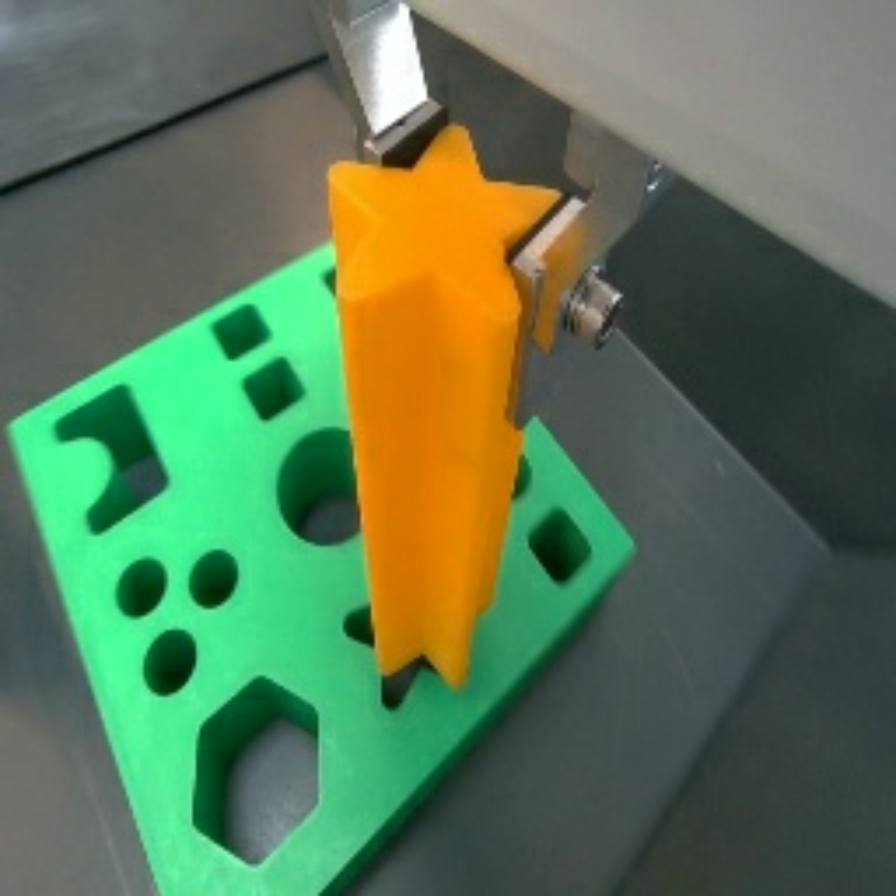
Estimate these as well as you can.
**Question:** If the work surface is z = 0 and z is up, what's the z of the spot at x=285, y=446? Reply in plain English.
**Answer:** It's 50 millimetres up.

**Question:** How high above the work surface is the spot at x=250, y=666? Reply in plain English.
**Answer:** It's 50 millimetres up.

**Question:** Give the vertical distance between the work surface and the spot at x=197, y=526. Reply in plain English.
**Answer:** It's 50 millimetres up.

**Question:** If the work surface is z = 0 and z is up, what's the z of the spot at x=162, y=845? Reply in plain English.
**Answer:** It's 50 millimetres up.

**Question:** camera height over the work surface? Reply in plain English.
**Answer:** It's 285 millimetres up.

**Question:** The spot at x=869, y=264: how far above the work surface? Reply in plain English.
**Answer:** Its height is 248 millimetres.

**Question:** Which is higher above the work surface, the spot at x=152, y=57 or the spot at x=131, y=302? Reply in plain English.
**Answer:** The spot at x=152, y=57 is higher.

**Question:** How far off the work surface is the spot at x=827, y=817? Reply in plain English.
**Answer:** Its height is 50 millimetres.

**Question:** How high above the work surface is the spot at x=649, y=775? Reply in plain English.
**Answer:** Its height is 0 millimetres.

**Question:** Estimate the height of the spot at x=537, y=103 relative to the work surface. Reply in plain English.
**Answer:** It's 72 millimetres up.

